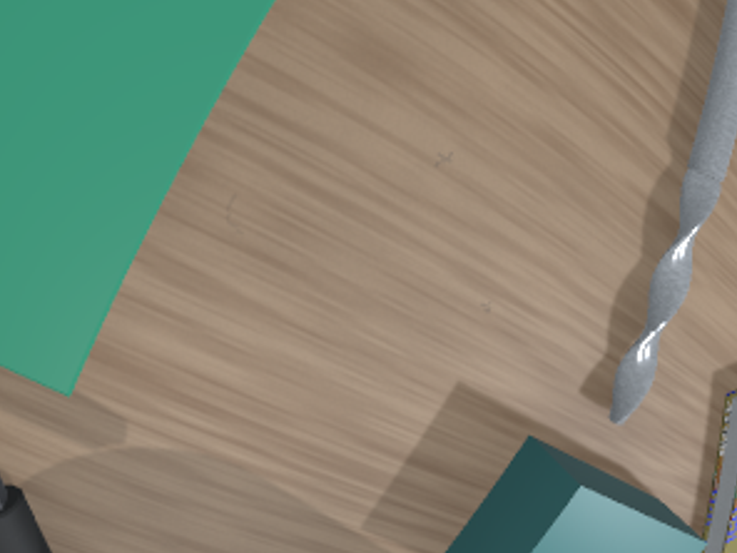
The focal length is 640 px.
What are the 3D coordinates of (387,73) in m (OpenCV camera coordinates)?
(0.004, -0.035, 0.105)

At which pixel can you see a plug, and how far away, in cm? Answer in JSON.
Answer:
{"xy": [11, 544], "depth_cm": 9.5}

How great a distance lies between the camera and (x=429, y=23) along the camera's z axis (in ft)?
0.345

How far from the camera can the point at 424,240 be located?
0.115m

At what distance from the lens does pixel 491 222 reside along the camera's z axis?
4.65 inches

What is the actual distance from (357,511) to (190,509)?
0.035 metres

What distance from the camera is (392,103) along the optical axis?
107 mm

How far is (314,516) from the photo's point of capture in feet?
0.408

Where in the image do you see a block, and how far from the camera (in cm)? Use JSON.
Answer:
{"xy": [568, 551], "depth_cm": 11.9}

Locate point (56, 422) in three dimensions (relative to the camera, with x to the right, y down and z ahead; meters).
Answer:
(-0.057, 0.026, 0.104)

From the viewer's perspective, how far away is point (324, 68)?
10.2 centimetres

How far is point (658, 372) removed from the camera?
14.1 cm

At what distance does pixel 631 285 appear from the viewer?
132mm
